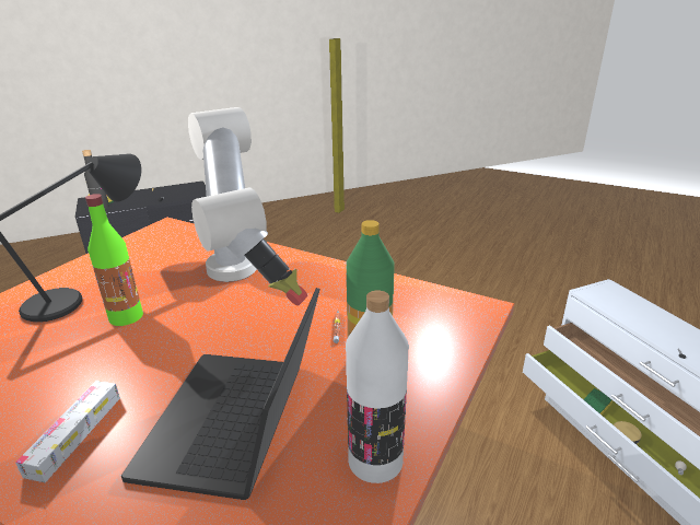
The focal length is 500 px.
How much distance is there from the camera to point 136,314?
1155 millimetres

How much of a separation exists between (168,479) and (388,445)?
342mm

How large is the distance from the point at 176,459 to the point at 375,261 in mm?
457

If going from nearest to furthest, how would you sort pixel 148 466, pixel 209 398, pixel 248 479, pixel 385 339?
1. pixel 385 339
2. pixel 248 479
3. pixel 148 466
4. pixel 209 398

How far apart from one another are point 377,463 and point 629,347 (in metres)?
1.30

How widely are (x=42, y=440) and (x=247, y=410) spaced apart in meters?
0.33

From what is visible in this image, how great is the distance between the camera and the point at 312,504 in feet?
2.41

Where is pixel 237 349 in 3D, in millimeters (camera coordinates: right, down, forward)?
(-239, 185, 1062)

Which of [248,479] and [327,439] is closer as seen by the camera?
[248,479]

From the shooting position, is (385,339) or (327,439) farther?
(327,439)

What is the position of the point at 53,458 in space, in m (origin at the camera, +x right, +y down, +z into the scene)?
(-0.468, 0.310, 0.785)

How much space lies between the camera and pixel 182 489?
75.4cm

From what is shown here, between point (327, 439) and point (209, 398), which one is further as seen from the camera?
point (209, 398)

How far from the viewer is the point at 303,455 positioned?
81.4 centimetres

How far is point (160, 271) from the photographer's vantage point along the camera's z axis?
1.37 meters

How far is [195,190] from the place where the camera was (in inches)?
85.23

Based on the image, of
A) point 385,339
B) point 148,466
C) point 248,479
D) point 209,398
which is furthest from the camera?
point 209,398

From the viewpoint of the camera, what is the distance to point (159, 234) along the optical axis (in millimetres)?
1585

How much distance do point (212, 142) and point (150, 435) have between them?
1.960 ft

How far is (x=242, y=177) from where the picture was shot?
3.393ft

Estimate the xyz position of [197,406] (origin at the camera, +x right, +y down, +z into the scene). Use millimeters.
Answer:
(-276, 260, 899)

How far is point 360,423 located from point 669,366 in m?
1.29

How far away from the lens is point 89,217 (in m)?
1.93
